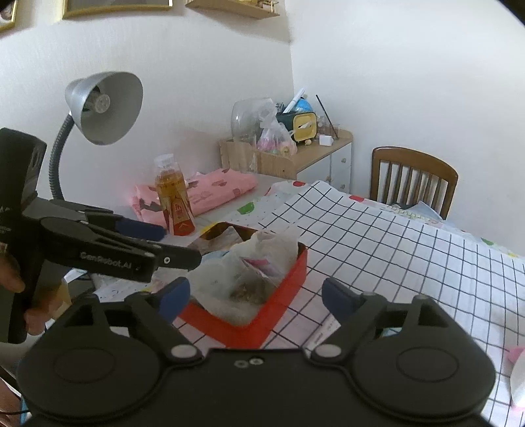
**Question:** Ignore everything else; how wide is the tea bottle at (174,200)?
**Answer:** About 2.6 inches

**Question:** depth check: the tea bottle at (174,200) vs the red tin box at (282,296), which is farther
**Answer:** The tea bottle

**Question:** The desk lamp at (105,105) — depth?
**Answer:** About 13.4 inches

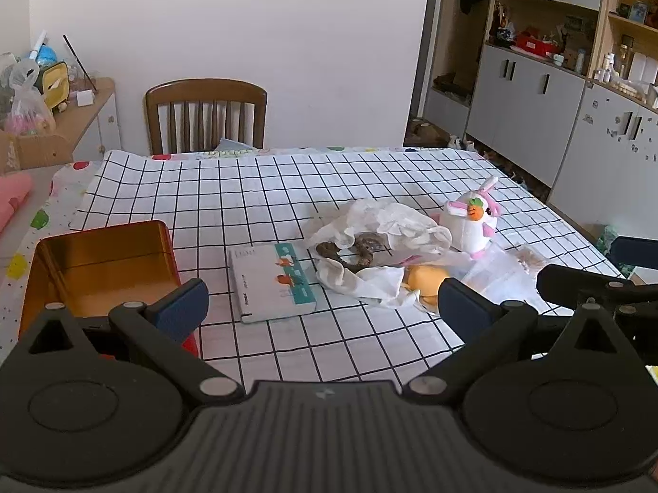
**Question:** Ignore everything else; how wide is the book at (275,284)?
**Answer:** About 3.3 inches

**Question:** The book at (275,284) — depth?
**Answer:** About 15.8 inches

